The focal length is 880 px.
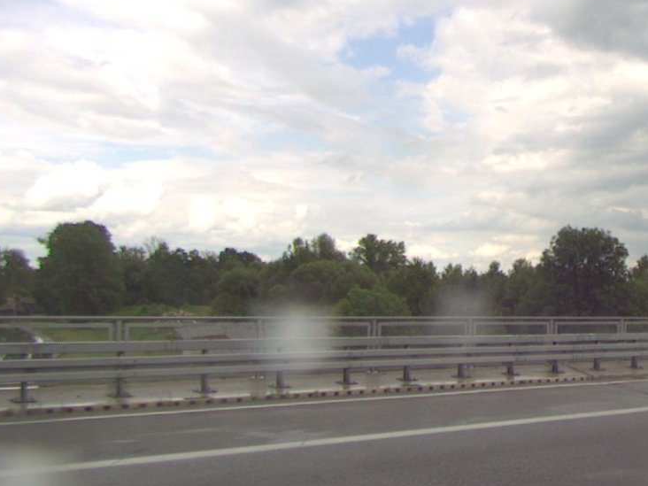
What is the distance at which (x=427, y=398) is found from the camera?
1368 cm

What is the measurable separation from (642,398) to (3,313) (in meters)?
9.97

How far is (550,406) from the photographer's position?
39.7 feet

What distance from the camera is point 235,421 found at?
11.2 metres

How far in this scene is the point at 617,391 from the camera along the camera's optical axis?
47.2 ft

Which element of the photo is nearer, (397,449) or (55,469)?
(55,469)

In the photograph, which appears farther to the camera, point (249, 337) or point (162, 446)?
point (249, 337)

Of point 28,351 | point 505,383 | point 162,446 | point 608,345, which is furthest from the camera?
point 608,345

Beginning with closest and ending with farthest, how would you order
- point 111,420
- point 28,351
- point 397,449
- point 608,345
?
point 397,449, point 111,420, point 28,351, point 608,345

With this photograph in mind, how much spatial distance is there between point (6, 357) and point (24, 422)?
1966 millimetres

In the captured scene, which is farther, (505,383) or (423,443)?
(505,383)

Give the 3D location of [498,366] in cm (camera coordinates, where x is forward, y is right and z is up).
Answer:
(1851, 374, -255)

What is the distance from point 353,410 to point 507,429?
2911mm

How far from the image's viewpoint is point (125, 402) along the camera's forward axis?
13.6 metres

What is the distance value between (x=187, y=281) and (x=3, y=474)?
2220 mm

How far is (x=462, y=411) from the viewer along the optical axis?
1198cm

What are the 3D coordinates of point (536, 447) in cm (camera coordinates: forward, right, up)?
(874, 217, -203)

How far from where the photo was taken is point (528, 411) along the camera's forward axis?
38.5 ft

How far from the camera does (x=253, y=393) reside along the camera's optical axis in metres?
14.5

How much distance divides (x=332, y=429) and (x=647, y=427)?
12.2ft

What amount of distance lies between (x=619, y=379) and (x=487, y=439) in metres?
8.81

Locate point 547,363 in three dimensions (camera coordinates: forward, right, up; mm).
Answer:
(19498, 5072, -2635)

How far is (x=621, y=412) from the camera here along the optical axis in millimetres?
11476
